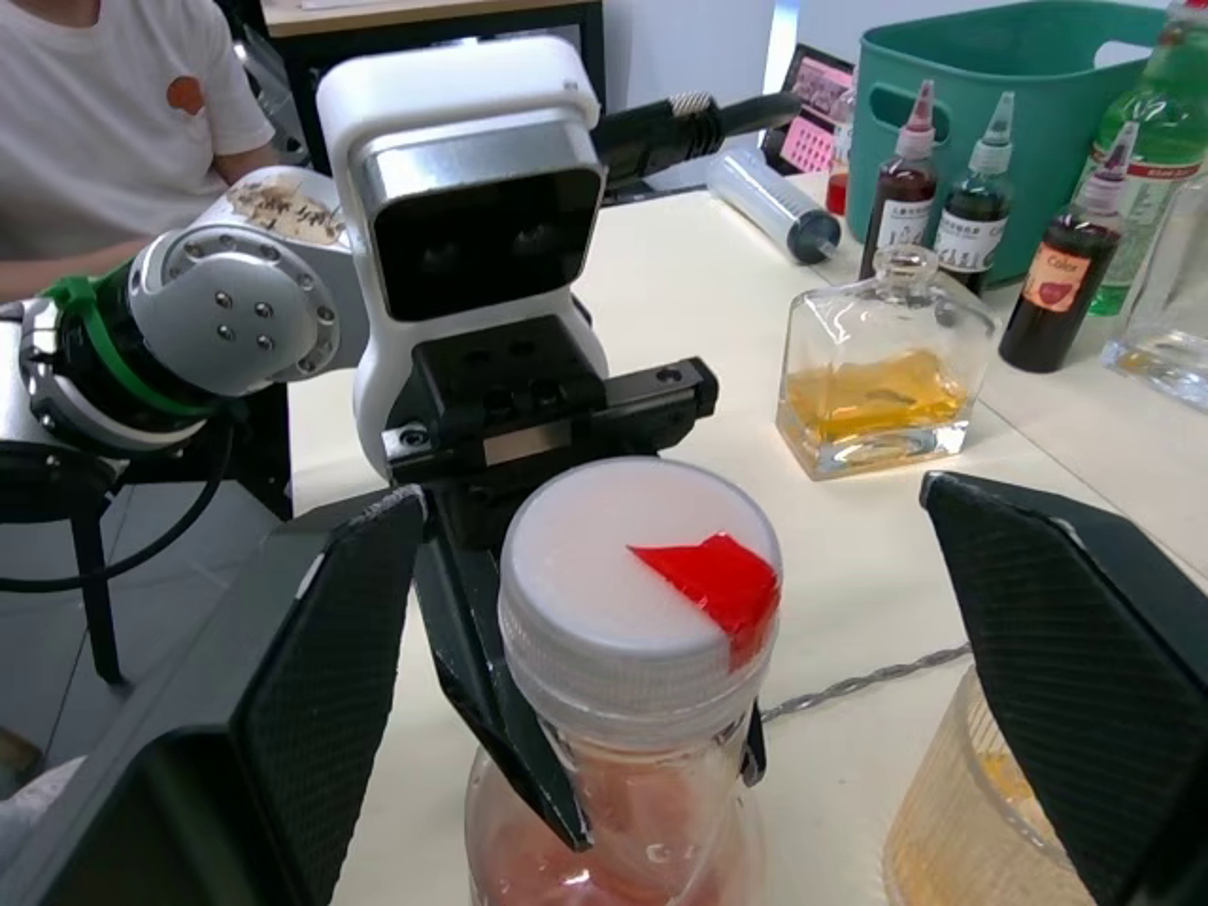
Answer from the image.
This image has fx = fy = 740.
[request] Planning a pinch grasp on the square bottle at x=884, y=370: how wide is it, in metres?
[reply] 0.121 metres
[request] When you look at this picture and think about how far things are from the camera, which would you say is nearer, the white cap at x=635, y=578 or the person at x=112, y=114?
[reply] the white cap
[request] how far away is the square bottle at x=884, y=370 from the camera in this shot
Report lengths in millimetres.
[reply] 376 millimetres
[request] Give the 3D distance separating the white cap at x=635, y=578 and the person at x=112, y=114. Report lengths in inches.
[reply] 41.8 inches
